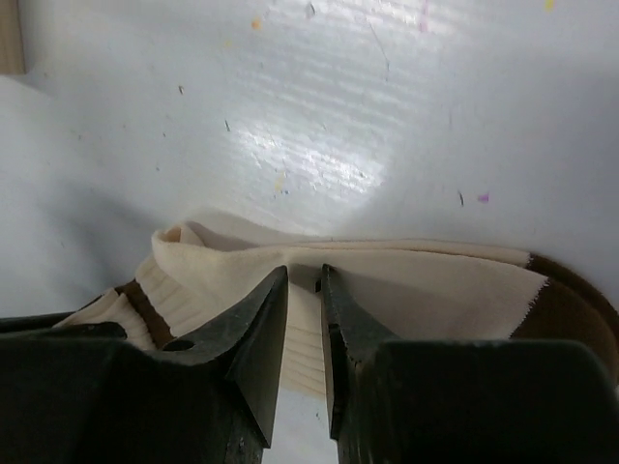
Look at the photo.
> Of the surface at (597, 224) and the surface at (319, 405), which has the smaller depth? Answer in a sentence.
Comparing how far the surface at (597, 224) and the surface at (319, 405) are from the camera, the nearer is the surface at (597, 224).
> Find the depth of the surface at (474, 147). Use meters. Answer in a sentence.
The camera sees the surface at (474, 147) at a depth of 0.12 m.
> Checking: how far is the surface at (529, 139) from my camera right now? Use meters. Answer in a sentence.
The distance between the camera and the surface at (529, 139) comes out to 0.11 m.
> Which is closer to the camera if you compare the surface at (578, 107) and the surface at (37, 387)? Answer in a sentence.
For the surface at (578, 107) versus the surface at (37, 387), closer to the camera is the surface at (37, 387).
